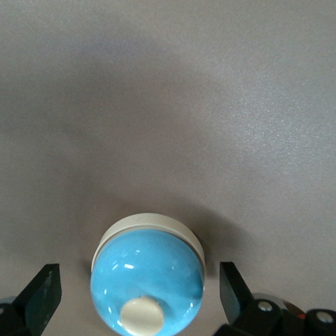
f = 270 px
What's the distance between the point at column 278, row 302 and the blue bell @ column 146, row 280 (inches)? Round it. Roughly 4in in a straight line.
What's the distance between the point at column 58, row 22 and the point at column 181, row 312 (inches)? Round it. Roughly 6in in a straight line.
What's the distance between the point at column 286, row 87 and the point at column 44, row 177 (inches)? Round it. Roughly 5in in a straight line.
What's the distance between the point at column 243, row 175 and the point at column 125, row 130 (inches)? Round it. Roughly 3in in a straight line.
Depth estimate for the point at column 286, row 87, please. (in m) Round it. The depth is 0.13m.
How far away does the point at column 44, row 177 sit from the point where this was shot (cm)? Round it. About 15cm.
